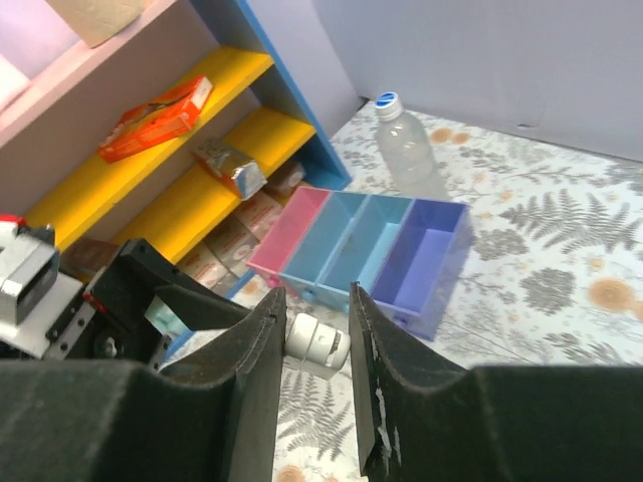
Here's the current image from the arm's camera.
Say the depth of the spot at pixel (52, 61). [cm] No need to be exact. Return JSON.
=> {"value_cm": 59}
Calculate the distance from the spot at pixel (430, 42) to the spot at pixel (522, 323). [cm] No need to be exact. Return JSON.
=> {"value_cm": 46}
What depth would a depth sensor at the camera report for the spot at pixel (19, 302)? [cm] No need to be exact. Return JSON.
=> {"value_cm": 23}
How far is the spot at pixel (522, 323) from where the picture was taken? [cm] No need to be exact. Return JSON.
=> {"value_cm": 45}
